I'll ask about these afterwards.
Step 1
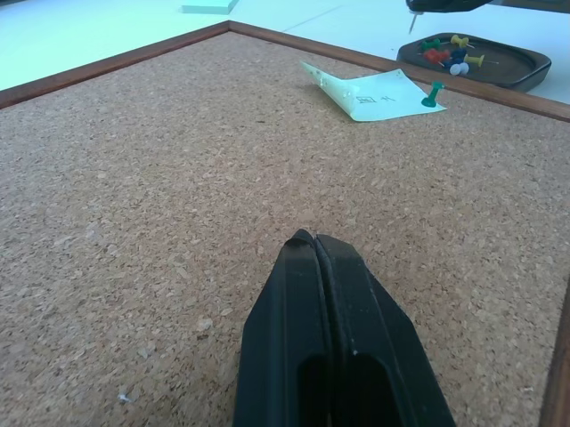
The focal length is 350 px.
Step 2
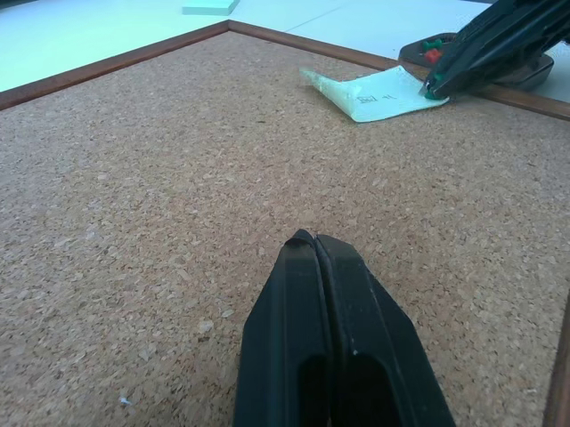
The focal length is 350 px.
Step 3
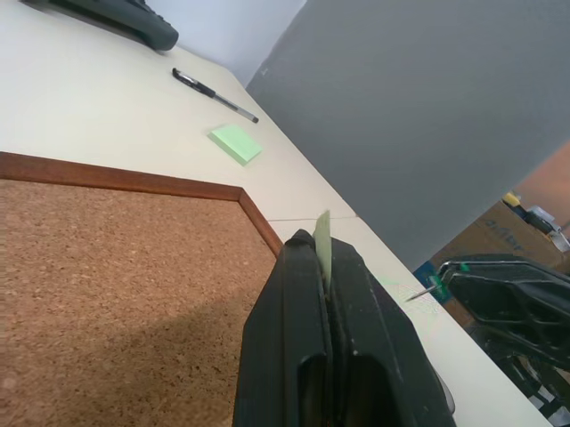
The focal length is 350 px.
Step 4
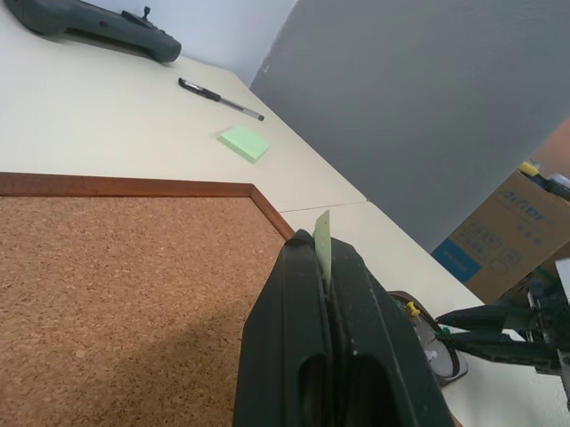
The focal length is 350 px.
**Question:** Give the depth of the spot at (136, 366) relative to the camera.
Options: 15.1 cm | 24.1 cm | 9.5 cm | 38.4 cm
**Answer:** 15.1 cm

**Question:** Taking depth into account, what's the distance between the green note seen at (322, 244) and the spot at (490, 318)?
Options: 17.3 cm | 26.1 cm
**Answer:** 26.1 cm

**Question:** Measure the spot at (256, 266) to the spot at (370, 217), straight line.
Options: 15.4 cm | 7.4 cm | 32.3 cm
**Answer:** 32.3 cm

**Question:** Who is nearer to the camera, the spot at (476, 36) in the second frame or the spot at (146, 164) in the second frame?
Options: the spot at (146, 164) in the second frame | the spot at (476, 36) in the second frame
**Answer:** the spot at (146, 164) in the second frame

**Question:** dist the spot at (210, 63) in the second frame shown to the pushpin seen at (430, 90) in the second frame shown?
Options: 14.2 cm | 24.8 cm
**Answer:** 14.2 cm

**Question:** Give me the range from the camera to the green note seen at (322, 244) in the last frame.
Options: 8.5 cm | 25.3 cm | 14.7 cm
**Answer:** 8.5 cm

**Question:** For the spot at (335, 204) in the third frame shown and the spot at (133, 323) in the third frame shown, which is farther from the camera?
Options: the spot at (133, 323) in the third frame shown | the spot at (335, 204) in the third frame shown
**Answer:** the spot at (335, 204) in the third frame shown

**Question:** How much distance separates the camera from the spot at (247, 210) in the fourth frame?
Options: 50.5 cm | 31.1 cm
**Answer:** 31.1 cm

